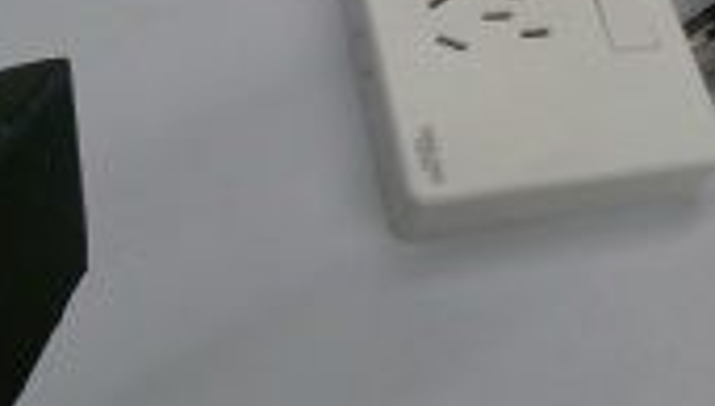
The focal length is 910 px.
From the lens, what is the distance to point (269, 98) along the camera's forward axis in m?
0.25

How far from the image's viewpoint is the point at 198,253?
23.2cm

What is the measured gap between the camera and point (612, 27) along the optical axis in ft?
0.78

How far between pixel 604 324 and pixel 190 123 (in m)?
0.12

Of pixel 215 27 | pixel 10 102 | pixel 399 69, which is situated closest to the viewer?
pixel 10 102

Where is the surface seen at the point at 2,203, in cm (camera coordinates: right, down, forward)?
(-3.3, 0.0, 8.4)

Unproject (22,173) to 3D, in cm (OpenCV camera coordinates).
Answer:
(-3.2, -0.3, 8.8)

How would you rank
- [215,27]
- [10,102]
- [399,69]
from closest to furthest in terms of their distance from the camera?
[10,102] < [399,69] < [215,27]

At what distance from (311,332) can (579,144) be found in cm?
8.1

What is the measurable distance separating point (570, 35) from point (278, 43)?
0.08 m

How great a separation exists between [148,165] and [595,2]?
0.13m

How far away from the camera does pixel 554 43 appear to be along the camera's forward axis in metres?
0.24

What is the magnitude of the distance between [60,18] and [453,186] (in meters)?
0.12

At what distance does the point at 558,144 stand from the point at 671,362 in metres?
0.06

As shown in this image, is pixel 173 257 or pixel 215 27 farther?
pixel 215 27

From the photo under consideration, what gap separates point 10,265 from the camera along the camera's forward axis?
86 millimetres

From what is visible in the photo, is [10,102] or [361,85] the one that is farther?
[361,85]

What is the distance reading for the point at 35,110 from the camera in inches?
3.54

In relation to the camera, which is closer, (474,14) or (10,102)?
(10,102)

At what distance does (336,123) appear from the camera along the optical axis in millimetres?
249

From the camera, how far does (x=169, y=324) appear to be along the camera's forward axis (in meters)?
0.23

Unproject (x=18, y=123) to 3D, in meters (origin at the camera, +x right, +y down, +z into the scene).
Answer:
(-0.033, -0.008, 0.087)

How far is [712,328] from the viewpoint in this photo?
238mm
